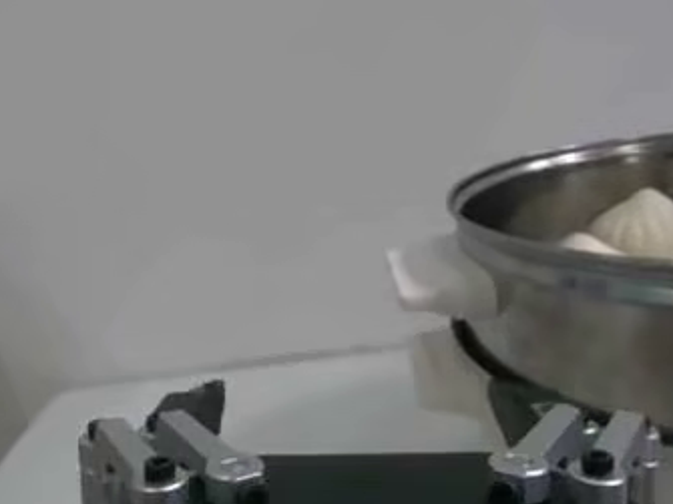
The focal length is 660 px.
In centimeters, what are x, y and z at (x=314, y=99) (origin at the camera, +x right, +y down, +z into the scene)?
(-2.2, -14.8, 63.6)

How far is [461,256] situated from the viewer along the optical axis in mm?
336

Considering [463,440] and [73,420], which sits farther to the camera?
[73,420]

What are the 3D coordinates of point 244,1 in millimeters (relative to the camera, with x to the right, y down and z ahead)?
(-87, -234, 608)

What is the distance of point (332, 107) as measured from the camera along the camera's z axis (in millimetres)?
638

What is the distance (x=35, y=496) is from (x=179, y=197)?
0.978 ft

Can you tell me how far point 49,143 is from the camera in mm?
645

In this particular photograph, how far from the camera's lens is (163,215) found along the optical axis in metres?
0.67

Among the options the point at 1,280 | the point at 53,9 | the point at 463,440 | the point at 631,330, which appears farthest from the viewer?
the point at 1,280

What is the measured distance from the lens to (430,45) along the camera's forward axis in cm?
62.1

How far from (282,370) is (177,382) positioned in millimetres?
111

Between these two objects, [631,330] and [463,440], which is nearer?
[631,330]

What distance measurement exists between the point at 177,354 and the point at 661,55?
573 mm

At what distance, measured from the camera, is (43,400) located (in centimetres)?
72.4

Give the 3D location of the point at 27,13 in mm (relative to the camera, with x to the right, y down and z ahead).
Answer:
(-292, -225, 608)

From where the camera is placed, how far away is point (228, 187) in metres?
0.66

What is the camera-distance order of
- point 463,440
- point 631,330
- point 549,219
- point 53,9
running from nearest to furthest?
point 631,330, point 549,219, point 463,440, point 53,9

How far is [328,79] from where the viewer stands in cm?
63.0

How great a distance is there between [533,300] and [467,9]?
40.9 centimetres

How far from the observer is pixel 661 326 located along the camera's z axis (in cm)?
24.4

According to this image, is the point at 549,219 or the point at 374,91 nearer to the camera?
the point at 549,219

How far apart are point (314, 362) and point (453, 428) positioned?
0.19 m

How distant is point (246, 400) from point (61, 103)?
34.1cm
